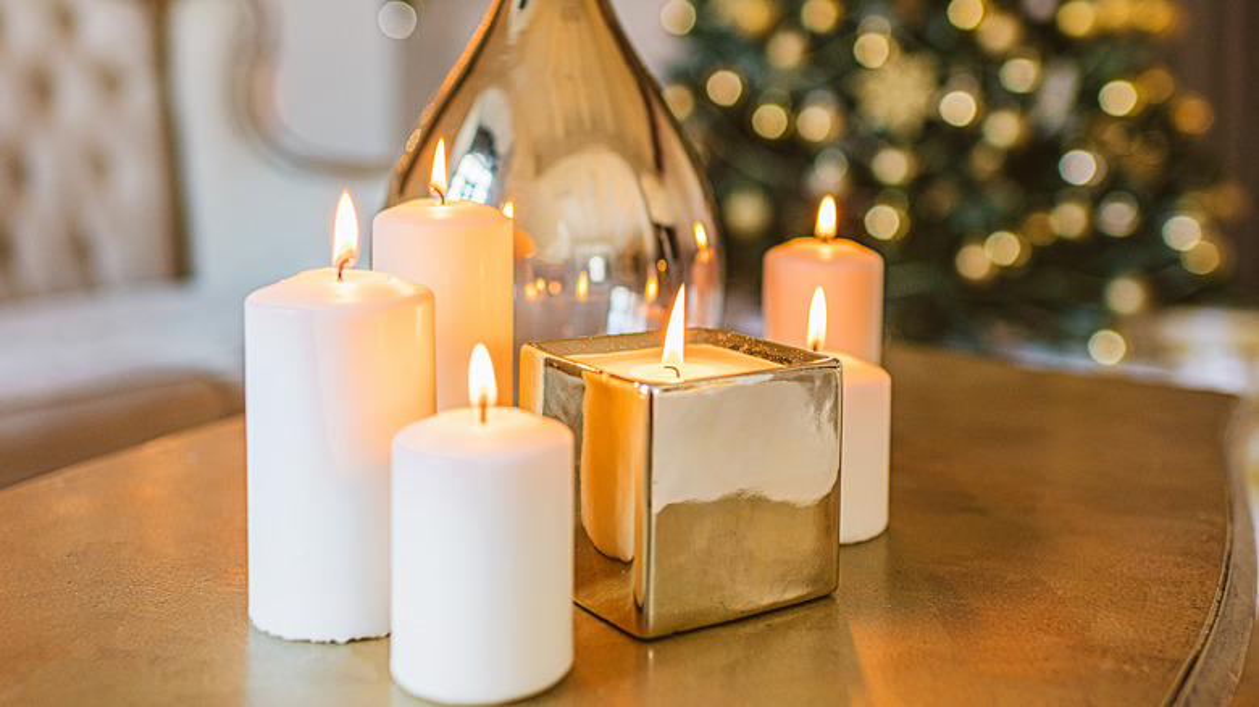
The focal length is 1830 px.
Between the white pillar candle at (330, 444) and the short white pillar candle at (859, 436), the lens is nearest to the white pillar candle.
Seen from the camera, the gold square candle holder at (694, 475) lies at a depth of 0.688 m.
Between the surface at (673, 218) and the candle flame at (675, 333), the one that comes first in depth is the candle flame at (675, 333).
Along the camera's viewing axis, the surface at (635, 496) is 0.688 m out.
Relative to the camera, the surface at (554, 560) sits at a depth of 0.656 m.
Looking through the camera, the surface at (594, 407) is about 0.702 m away.
